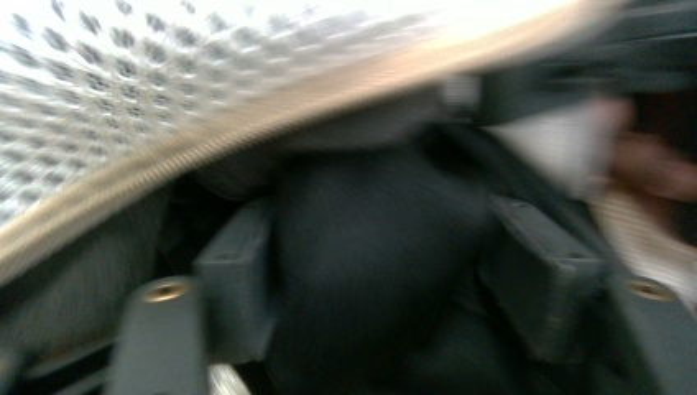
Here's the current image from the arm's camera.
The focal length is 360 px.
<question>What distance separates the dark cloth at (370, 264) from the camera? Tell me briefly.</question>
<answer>The z-distance from the camera to the dark cloth at (370, 264) is 3.5 inches.</answer>
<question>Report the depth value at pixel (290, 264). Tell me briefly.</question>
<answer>In camera coordinates, pixel (290, 264) has a depth of 3.6 inches.</answer>
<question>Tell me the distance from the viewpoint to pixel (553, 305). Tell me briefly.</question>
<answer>From the lens, pixel (553, 305) is about 3.1 inches away.</answer>
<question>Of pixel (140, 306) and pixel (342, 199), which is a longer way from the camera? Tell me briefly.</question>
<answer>Out of pixel (140, 306) and pixel (342, 199), the one further from the camera is pixel (342, 199).</answer>
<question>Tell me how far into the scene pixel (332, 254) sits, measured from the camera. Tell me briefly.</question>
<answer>In camera coordinates, pixel (332, 254) has a depth of 3.5 inches.</answer>
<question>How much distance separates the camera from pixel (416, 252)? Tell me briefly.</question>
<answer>The z-distance from the camera to pixel (416, 252) is 3.6 inches.</answer>
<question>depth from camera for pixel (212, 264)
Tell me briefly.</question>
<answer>From the lens, pixel (212, 264) is about 3.0 inches away.</answer>
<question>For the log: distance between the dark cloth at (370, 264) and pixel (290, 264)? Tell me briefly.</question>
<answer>Going straight from the dark cloth at (370, 264) to pixel (290, 264) covers 0.8 inches.</answer>
